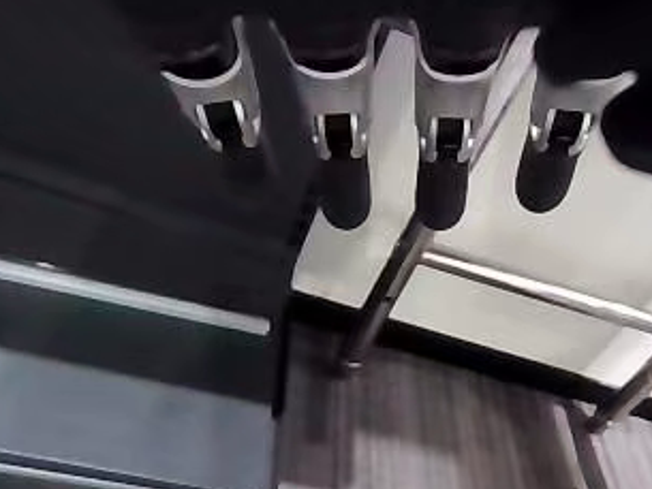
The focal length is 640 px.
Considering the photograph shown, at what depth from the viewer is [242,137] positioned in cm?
15.4

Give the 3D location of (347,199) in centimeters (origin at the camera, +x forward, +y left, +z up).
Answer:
(18.0, -0.6, 1.2)

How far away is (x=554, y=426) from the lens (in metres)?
0.932

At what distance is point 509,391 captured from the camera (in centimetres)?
95.8

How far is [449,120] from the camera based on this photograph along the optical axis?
0.497ft

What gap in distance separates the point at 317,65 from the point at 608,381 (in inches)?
40.48

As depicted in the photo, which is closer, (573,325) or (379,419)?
(379,419)

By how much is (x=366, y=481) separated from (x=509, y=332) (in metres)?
0.364

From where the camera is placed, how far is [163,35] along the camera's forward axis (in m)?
0.098

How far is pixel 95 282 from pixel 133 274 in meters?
0.040

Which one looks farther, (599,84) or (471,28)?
(599,84)

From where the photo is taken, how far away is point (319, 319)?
0.930 m

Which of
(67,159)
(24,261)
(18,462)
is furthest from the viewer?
(67,159)

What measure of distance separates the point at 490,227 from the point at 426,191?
70.2 centimetres

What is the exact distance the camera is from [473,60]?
0.126 m

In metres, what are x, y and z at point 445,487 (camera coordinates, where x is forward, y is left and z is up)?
(0.769, -0.150, -0.305)

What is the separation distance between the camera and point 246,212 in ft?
2.464

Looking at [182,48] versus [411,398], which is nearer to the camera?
[182,48]

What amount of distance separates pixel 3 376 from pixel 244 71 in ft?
1.641

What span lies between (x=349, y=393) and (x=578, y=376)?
416 millimetres

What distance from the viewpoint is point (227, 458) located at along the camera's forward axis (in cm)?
54.7

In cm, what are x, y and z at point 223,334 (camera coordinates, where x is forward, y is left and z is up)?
(66.2, 10.1, -9.0)

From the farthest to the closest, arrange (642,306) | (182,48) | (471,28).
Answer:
1. (642,306)
2. (182,48)
3. (471,28)
